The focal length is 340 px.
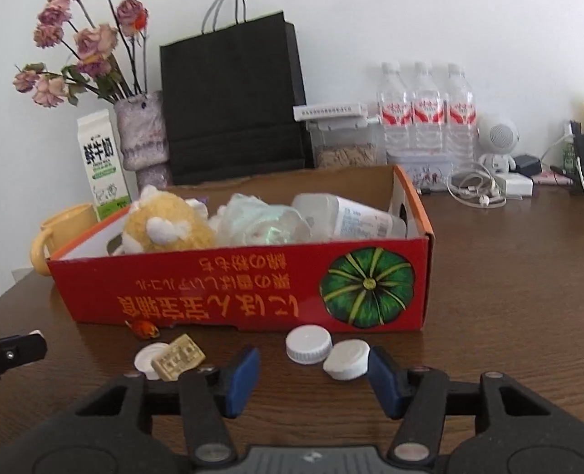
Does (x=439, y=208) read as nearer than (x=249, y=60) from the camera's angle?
Yes

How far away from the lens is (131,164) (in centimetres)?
60.3

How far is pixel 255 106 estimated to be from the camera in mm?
538

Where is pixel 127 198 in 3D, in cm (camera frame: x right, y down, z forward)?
(-32.7, -8.3, 61.6)

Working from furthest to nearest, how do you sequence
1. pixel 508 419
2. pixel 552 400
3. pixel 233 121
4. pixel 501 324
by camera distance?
1. pixel 233 121
2. pixel 501 324
3. pixel 552 400
4. pixel 508 419

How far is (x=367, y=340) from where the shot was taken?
21.1cm

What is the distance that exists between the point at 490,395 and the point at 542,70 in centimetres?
73.9

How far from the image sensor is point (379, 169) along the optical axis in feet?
1.272

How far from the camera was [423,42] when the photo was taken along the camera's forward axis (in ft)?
1.755

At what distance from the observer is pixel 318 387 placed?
18.0cm

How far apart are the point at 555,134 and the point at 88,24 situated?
1.109 meters

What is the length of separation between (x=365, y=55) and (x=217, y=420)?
656 millimetres

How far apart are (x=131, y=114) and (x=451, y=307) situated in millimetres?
615

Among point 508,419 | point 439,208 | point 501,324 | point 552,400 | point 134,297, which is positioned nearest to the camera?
point 508,419

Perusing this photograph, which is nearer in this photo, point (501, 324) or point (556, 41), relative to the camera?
point (501, 324)

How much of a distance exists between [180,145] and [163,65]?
0.163 m

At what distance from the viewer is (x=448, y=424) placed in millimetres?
138

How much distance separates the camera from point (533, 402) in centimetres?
6.1

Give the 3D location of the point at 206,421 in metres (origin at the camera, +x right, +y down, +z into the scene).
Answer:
(-0.019, 0.040, 0.064)

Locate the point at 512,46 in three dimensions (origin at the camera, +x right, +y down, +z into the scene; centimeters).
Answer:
(42.6, -40.1, 49.0)

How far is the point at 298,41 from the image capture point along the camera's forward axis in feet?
1.908

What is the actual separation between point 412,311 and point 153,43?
75.0 cm

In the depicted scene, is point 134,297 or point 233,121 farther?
point 233,121
